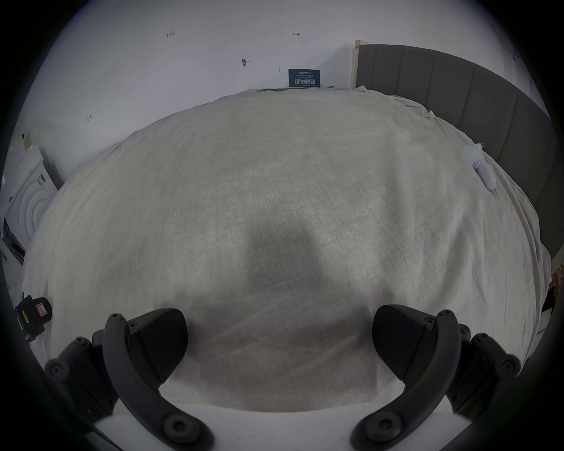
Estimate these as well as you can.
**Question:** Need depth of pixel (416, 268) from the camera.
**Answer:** 8.8 centimetres

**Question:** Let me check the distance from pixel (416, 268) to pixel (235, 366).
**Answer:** 12.6 centimetres

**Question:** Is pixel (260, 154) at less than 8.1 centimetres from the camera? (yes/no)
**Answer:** no

